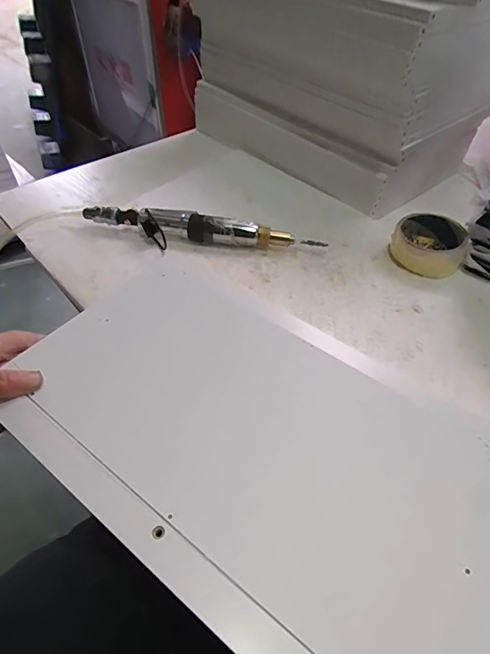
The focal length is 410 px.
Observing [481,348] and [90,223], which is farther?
[90,223]

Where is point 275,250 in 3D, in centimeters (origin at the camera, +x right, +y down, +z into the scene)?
(4.0, -10.1, 54.2)

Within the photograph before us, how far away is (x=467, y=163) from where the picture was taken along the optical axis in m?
0.713

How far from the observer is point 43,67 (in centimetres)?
208.3

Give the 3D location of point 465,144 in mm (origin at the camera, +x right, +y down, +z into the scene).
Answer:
(363, -301, 680)

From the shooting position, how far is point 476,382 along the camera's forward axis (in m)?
0.403

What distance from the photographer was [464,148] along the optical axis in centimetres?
68.7

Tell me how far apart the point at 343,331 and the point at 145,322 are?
8.28 inches

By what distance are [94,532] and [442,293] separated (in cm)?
47.1

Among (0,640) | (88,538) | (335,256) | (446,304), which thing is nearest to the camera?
(0,640)

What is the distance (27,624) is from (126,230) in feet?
1.442

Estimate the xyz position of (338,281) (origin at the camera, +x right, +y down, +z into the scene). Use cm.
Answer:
(11.3, -5.5, 50.1)

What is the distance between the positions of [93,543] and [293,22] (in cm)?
96.8

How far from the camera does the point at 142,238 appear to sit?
1.800 feet

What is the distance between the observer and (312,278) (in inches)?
19.81

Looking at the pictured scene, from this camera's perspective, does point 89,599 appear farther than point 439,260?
No

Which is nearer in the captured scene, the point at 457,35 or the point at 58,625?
the point at 58,625

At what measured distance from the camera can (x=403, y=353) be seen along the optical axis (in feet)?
1.395

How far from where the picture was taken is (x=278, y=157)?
863mm

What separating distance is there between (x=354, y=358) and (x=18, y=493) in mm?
1138

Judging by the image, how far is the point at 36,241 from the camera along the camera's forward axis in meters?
0.569

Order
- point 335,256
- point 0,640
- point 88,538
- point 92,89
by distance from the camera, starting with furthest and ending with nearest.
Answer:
point 92,89, point 335,256, point 88,538, point 0,640

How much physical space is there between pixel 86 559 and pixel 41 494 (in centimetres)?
89.8
